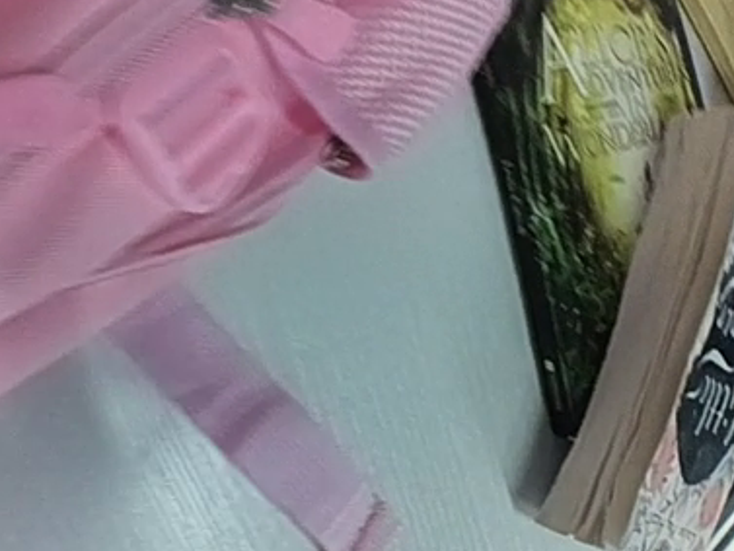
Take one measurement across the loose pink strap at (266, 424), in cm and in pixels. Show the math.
True size ≈ 2.7 cm
Endpoints: (230, 460), (294, 397)
Size in pixels = √((294 − 230)² + (460 − 397)²) = 90 px
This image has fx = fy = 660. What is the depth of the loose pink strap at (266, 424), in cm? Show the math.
Depth = focal length × true size ÷ size in pixels = 660 × 2.7 ÷ 90 = 19.8 cm
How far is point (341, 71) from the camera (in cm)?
16.5
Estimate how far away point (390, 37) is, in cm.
16.8
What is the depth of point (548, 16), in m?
0.245
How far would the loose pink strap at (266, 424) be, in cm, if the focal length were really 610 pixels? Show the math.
Depth = focal length × true size ÷ size in pixels = 610 × 2.7 ÷ 90 = 18.3 cm
